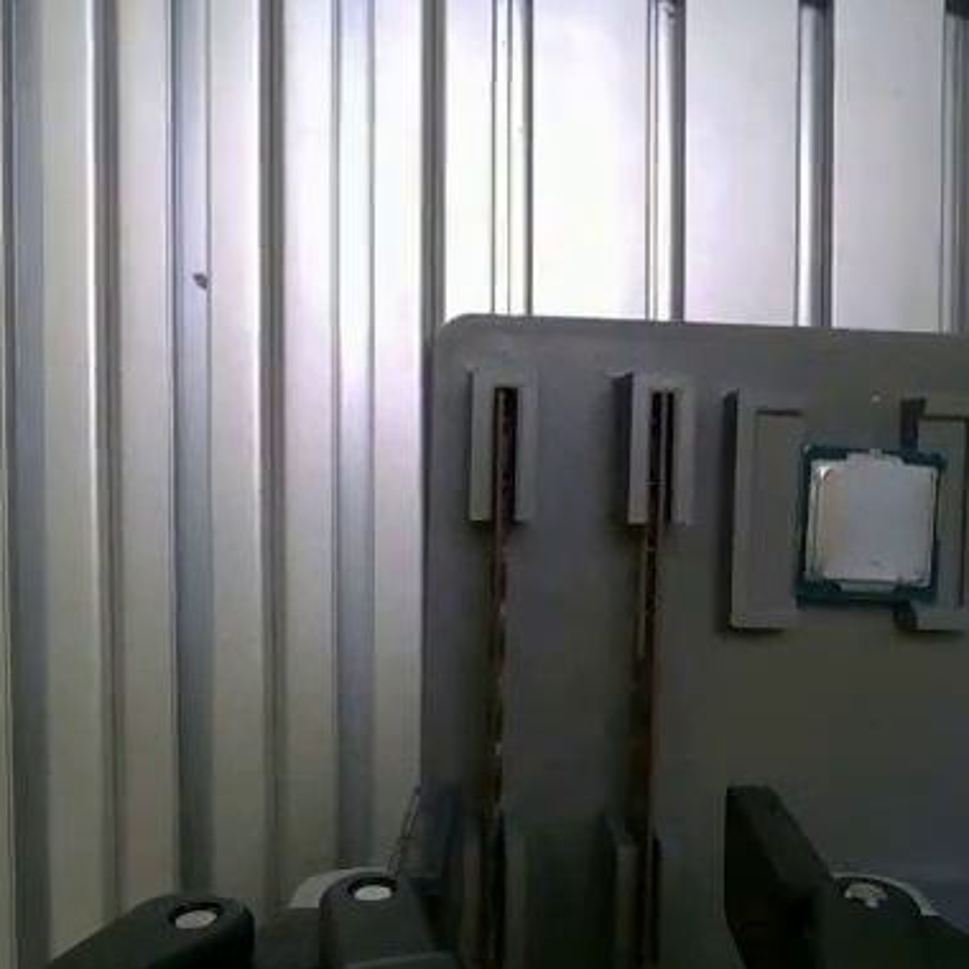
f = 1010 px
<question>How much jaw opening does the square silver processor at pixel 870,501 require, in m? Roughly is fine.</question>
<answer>0.03 m</answer>
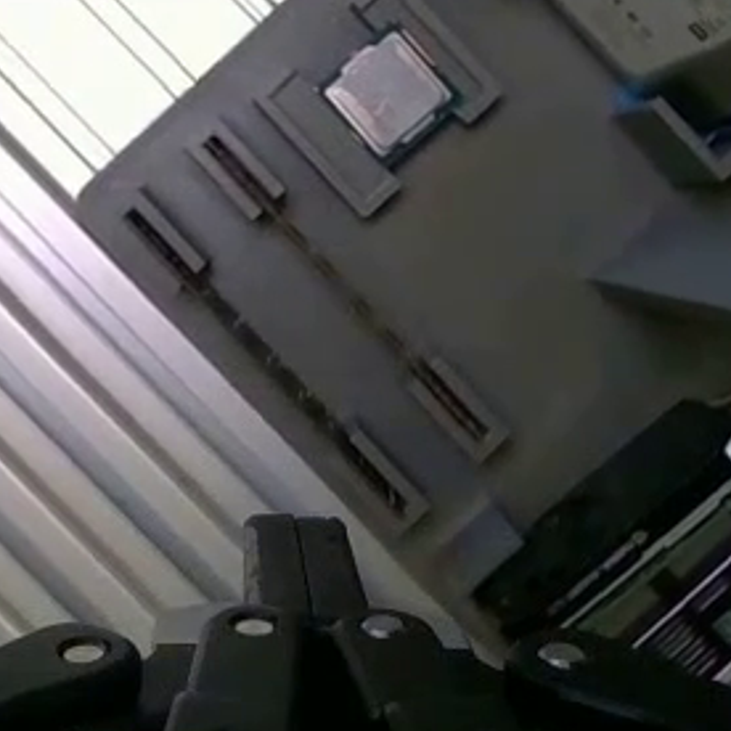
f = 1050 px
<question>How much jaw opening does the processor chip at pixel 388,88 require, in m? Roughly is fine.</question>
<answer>0.03 m</answer>
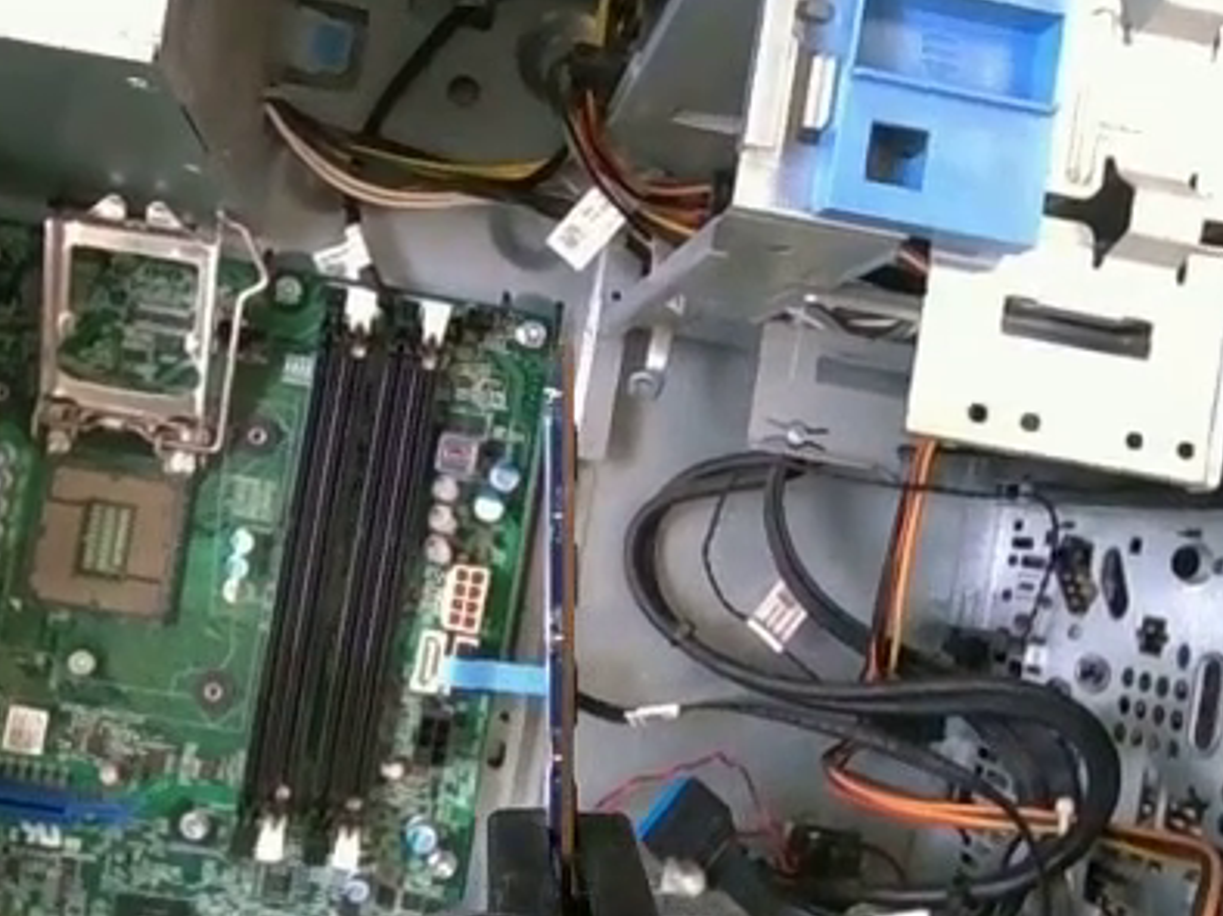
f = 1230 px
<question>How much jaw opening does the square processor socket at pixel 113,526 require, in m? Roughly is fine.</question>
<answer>0.04 m</answer>
